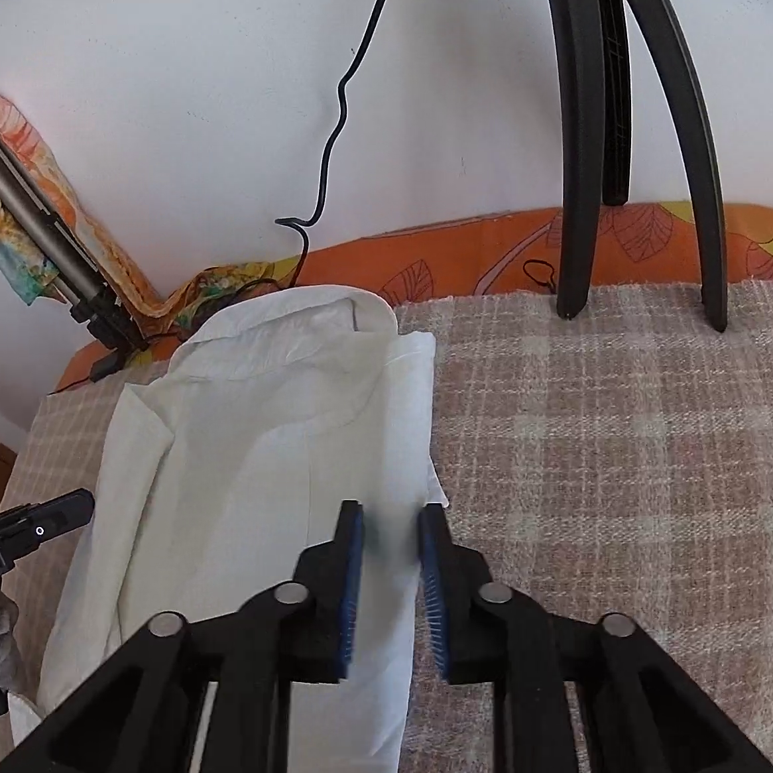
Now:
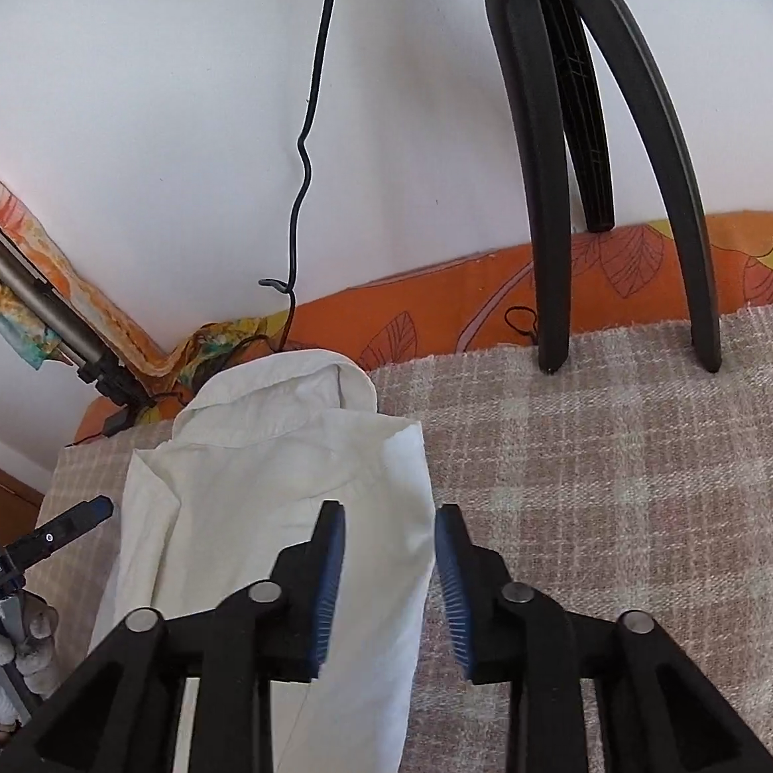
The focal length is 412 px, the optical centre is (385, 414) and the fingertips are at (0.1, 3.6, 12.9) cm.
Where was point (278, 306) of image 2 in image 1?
[289, 252]
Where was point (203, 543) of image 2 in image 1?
[198, 474]
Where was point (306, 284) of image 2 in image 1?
[323, 229]
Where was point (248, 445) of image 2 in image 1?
[253, 376]
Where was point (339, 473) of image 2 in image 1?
[353, 396]
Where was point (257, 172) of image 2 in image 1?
[289, 113]
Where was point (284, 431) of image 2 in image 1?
[295, 359]
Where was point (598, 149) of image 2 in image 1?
[623, 125]
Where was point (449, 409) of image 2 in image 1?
[469, 344]
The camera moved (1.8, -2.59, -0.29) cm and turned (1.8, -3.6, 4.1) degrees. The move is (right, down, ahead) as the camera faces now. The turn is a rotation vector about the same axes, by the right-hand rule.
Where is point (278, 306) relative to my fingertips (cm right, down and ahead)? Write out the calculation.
In image 1: (289, 252)
Lens distortion: too large to triangulate
Depth ≈ 28.2 cm
Right of the camera ≈ -7.7 cm
Down from the camera ≈ -7.8 cm
Offset = (right, down, depth) - fingertips = (-7.7, -7.8, 28.2) - (0.1, 3.6, 12.9) = (-7.8, -11.4, 15.3) cm
Between the fingers? no
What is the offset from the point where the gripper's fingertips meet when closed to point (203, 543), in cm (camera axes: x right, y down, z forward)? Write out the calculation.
In image 1: (198, 474)
Lens distortion: too large to triangulate
Depth ≈ 19.3 cm
Right of the camera ≈ -9.5 cm
Down from the camera ≈ 6.7 cm
Offset = (right, down, depth) - fingertips = (-9.5, 6.7, 19.3) - (0.1, 3.6, 12.9) = (-9.6, 3.1, 6.4) cm
Between the fingers? no
